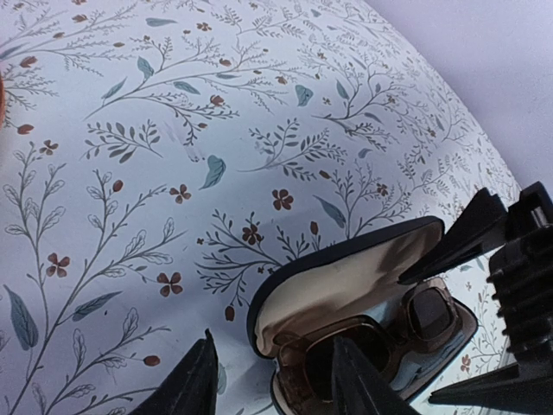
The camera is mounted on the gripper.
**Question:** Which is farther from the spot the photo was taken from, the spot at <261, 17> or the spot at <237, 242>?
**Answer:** spot at <261, 17>

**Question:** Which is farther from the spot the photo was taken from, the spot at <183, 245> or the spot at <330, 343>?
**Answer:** spot at <183, 245>

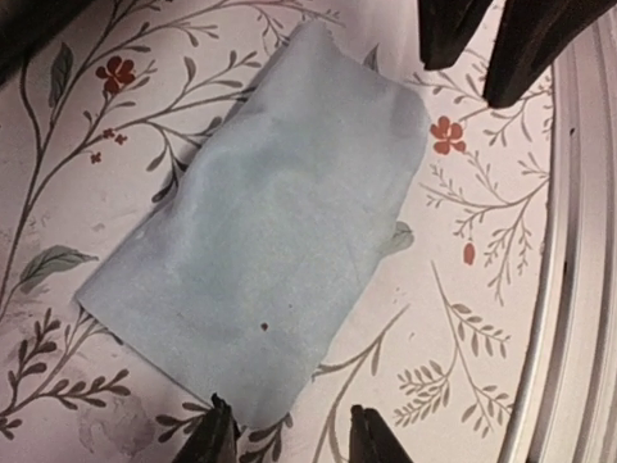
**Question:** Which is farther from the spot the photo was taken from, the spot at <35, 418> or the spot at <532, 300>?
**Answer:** spot at <532, 300>

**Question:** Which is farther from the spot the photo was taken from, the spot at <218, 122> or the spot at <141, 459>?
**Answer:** spot at <218, 122>

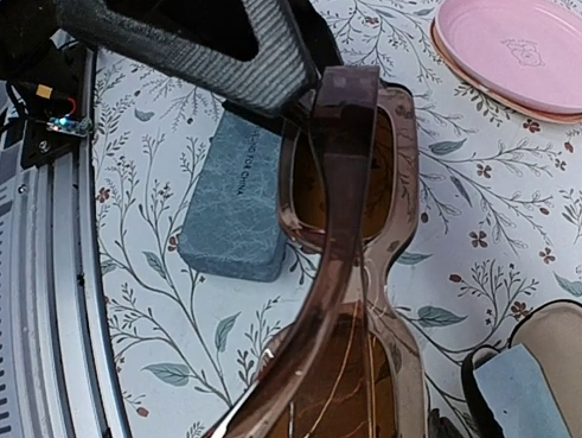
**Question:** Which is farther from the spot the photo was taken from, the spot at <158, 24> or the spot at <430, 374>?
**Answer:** spot at <430, 374>

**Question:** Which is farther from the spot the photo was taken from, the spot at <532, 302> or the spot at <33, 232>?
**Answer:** spot at <33, 232>

